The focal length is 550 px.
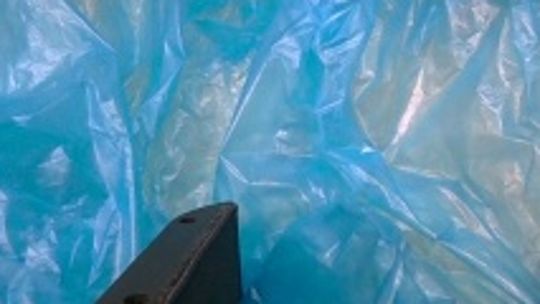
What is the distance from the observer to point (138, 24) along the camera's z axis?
0.158 metres

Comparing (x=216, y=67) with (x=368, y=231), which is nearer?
(x=368, y=231)

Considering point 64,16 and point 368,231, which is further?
point 64,16

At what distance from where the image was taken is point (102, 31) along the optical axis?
158mm

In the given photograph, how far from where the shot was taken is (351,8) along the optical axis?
0.149m

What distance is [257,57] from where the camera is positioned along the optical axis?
14.2cm

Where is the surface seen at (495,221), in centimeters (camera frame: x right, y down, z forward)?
(4.8, 1.5, 11.0)

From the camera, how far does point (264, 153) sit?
12.8cm

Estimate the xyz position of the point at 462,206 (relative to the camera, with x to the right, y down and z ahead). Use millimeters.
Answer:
(41, 11, 112)

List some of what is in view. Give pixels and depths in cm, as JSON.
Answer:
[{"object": "bag", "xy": [396, 92], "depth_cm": 13.1}]

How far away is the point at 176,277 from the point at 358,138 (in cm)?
6.3

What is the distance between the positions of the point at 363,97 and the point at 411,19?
0.094ft

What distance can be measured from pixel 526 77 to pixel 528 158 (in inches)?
0.92

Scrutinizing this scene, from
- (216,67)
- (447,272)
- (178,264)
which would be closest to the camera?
(178,264)

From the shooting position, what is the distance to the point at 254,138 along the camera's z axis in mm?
130

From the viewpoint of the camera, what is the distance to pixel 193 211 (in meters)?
0.096

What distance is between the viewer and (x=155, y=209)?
0.121 metres

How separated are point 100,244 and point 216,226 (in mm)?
45
